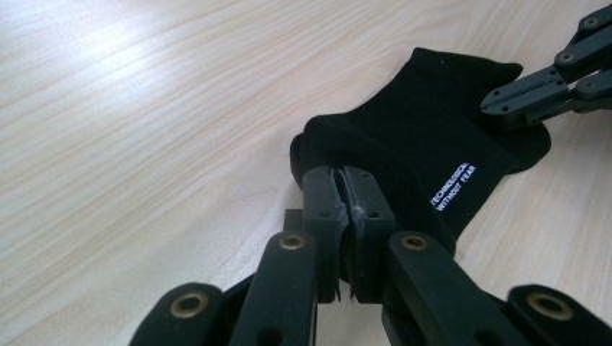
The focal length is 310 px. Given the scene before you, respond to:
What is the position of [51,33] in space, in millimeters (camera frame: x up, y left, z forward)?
(86, 157, 191)

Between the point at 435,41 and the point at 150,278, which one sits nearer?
the point at 150,278

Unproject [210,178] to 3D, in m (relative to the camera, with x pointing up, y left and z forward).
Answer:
(-0.002, 0.048, 0.155)

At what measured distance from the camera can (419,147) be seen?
6.90 inches

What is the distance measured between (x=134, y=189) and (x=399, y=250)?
0.420ft

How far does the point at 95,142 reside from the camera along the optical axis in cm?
15.7

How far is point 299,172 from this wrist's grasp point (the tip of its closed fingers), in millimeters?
31

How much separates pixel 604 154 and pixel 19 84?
13.79 inches

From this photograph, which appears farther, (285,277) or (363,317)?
(363,317)

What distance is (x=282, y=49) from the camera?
0.212 m

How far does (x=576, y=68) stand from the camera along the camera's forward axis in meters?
0.169

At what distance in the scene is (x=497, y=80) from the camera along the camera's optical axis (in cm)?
20.0

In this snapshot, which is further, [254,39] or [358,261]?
[254,39]

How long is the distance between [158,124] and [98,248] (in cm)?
6.9

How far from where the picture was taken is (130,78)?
18.1 cm

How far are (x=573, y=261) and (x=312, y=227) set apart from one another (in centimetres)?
15.9

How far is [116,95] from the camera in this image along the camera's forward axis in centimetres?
17.4

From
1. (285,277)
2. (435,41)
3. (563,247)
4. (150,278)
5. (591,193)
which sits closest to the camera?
(285,277)

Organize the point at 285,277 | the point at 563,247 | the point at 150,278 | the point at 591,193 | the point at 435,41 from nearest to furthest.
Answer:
1. the point at 285,277
2. the point at 150,278
3. the point at 563,247
4. the point at 591,193
5. the point at 435,41

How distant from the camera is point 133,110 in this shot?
170mm

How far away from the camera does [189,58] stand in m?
0.196

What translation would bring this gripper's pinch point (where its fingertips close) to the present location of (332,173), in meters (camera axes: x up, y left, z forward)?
(0.007, 0.000, -0.003)

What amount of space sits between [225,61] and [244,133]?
0.059 meters

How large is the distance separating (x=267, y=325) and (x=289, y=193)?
4.19 inches

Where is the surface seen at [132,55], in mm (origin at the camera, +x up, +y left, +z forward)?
(72, 107, 191)

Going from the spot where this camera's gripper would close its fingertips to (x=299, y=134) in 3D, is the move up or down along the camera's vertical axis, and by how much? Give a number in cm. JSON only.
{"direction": "up", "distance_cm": 2.7}

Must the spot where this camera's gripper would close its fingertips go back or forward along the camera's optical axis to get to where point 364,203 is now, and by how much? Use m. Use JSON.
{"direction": "back", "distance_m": 0.029}
